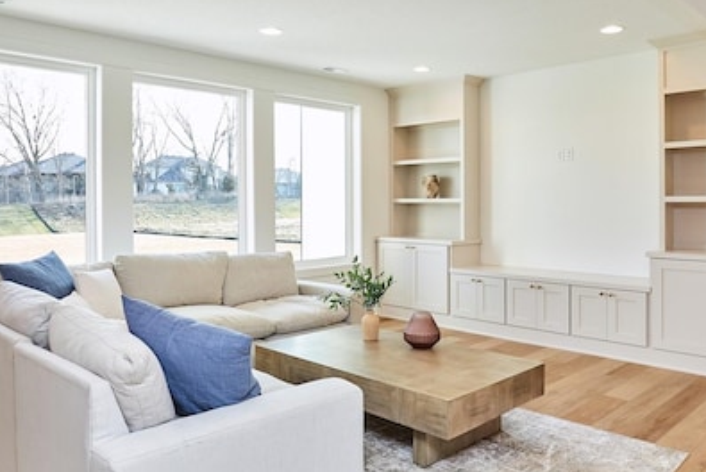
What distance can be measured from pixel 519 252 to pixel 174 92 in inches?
141

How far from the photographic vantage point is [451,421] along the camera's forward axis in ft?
8.75

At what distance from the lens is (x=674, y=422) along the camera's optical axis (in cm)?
349

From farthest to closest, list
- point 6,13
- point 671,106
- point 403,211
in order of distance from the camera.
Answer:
point 403,211
point 671,106
point 6,13

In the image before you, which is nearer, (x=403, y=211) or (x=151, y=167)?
(x=151, y=167)

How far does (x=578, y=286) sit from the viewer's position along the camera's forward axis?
5043 millimetres

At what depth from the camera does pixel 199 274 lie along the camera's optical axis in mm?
4682

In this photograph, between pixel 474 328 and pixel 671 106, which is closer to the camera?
pixel 671 106

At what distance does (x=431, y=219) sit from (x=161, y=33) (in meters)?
3.60

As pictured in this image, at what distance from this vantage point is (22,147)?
4448mm

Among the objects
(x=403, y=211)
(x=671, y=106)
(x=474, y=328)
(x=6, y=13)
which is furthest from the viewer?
(x=403, y=211)

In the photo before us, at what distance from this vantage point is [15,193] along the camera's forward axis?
4.43 metres

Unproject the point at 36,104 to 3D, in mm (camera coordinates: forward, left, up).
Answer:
(4481, 2316, 969)

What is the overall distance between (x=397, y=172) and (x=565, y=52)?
97.3 inches

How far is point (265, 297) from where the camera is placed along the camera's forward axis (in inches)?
196

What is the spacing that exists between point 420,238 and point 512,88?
1838mm

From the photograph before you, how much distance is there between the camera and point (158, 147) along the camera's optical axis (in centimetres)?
513

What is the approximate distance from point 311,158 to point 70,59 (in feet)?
8.31

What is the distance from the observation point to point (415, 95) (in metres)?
6.56

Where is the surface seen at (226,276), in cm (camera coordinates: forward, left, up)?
(486, 100, -31)

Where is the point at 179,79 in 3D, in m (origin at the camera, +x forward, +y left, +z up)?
(5.13, 1.47, 1.33)

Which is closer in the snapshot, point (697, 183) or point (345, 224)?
point (697, 183)

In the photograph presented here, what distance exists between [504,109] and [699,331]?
2745mm
